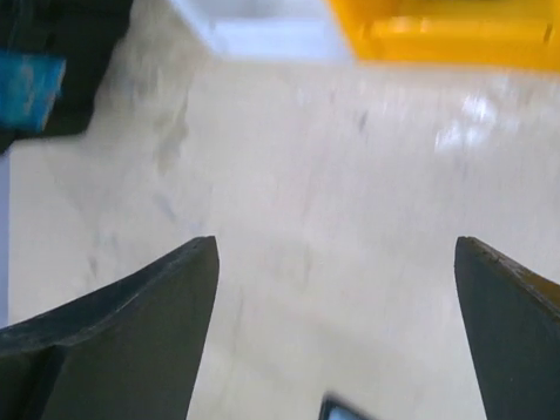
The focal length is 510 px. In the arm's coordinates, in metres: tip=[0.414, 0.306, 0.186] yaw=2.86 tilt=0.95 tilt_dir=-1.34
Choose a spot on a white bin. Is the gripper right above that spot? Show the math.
White bin: pixel (252, 8)
Going straight down, the gripper lands at: (504, 202)
Offset right in the image ≈ -0.174 m
Offset up in the image ≈ 0.131 m
Image right, in the arm's axes = (cos(yaw), sin(yaw)) = (cos(2.86), sin(2.86)) = (-0.961, 0.278)
Image up, in the arm's axes = (-sin(yaw), cos(yaw)) = (-0.278, -0.961)
Move = offset right × image right + offset up × image up = -0.174 × (-0.961, 0.278) + 0.131 × (-0.278, -0.961) = (0.131, -0.174) m
New position = tip + move = (0.414, 0.306) + (0.131, -0.174) = (0.545, 0.132) m
Length of the move = √(0.131² + (-0.174)²) = 0.218 m
Lined up (within 0.02 m)? 0.218 ≥ 0.02, so no
